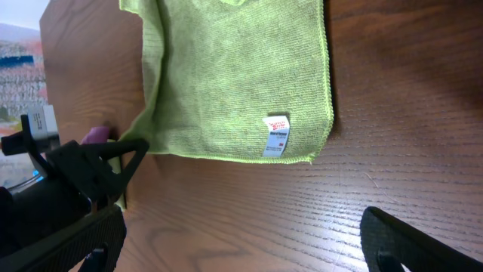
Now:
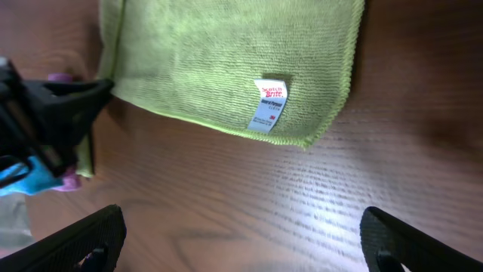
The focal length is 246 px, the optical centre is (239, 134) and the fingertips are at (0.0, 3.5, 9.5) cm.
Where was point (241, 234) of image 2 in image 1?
[245, 250]
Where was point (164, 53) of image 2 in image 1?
[190, 108]
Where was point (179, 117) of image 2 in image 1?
[204, 156]
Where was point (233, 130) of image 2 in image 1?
[251, 159]
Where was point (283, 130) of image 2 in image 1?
[291, 152]
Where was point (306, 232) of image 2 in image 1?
[300, 245]
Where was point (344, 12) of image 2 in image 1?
[317, 62]
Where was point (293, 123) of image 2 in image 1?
[298, 146]
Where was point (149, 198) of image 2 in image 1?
[173, 225]
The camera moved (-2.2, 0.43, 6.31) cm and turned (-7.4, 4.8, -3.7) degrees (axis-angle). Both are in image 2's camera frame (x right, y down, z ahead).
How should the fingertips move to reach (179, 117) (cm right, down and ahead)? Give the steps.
Match in image 1: (204, 156)
Lens distortion: small
Corrected for the turn = (204, 156) rotated by (7.4, -4.8, 3.7) degrees = (182, 121)
Parallax in y = 121 − 117 = 4 px, too small to triangulate
Depth by eye ≈ 21.5 cm
Right of the camera = (x − centre x) × depth ÷ focal length = (179 − 239) × 21.5 ÷ 246 = -5.2 cm
Down from the camera = (y − centre y) × depth ÷ focal length = (117 − 134) × 21.5 ÷ 246 = -1.5 cm
Offset = (right, down, depth) − fingertips = (-5.2, -1.5, 21.5) − (0.0, 3.5, 9.5) = (-5.2, -5.0, 12.0) cm
Between the fingers? no
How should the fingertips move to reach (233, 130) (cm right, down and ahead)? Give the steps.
Match in image 1: (251, 159)
Lens distortion: small
Corrected for the turn = (251, 159) rotated by (7.4, -4.8, 3.7) degrees = (230, 127)
Parallax in x = 230 − 233 = -3 px, too small to triangulate
Depth by eye ≈ 18.3 cm
Right of the camera = (x − centre x) × depth ÷ focal length = (233 − 239) × 18.3 ÷ 246 = -0.4 cm
Down from the camera = (y − centre y) × depth ÷ focal length = (130 − 134) × 18.3 ÷ 246 = -0.3 cm
Offset = (right, down, depth) − fingertips = (-0.4, -0.3, 18.3) − (0.0, 3.5, 9.5) = (-0.4, -3.8, 8.8) cm
Between the fingers? no
